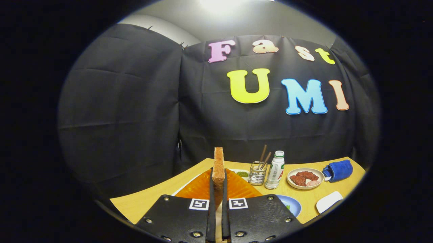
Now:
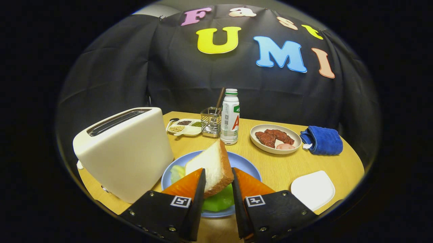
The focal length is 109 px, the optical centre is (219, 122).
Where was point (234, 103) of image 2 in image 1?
[282, 163]
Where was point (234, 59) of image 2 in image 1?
[267, 108]
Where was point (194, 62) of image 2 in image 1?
[230, 112]
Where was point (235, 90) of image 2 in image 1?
[282, 153]
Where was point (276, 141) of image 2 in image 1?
[306, 180]
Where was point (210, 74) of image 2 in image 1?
[246, 124]
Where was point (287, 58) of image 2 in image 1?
[311, 101]
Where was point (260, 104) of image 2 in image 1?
[290, 149]
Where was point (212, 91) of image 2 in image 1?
[248, 143]
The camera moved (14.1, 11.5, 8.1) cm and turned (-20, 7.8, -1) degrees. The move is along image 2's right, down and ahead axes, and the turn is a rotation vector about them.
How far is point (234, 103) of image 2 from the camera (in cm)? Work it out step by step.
Same point in image 1: (282, 163)
Lens distortion: too large to triangulate
Depth ~ 31.6 cm
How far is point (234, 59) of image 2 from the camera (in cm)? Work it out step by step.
Same point in image 1: (267, 108)
Lens distortion: too large to triangulate
Depth ~ 54.5 cm
